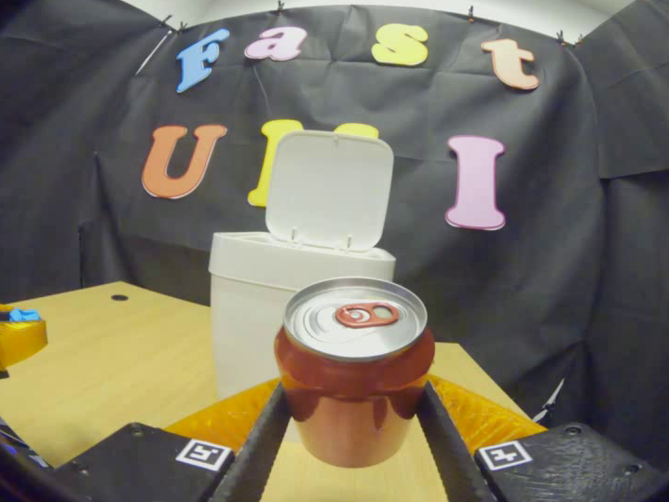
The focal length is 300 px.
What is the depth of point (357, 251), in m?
0.47
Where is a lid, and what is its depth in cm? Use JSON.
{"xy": [331, 167], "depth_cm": 45.5}
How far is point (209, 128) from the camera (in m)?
0.83
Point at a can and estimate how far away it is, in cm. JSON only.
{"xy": [351, 339], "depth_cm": 10.0}
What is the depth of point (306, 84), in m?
0.82
